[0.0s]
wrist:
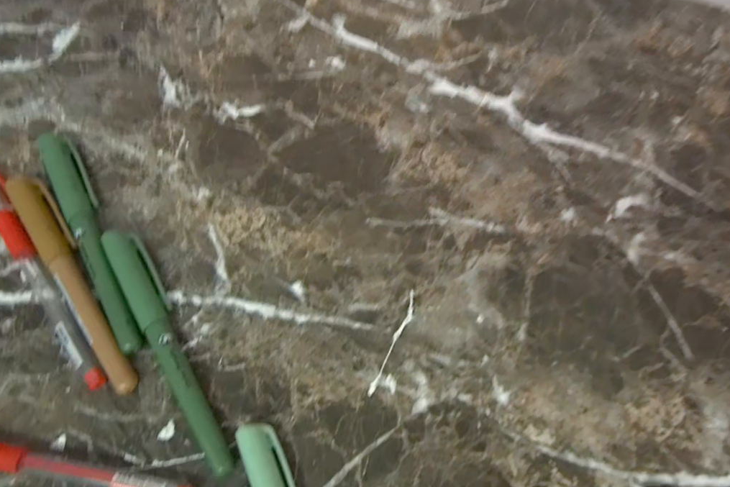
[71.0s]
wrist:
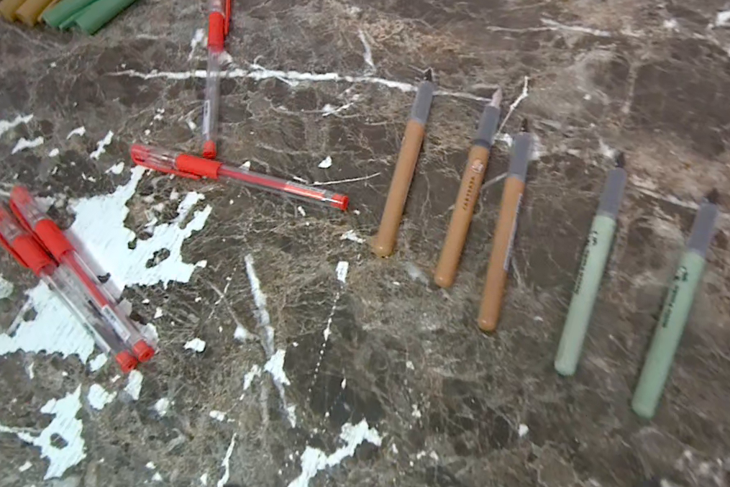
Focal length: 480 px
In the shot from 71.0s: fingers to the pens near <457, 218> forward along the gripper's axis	18 centimeters.
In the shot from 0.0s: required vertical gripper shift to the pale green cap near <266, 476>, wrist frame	Down 13 centimeters.
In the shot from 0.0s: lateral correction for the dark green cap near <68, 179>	Left.
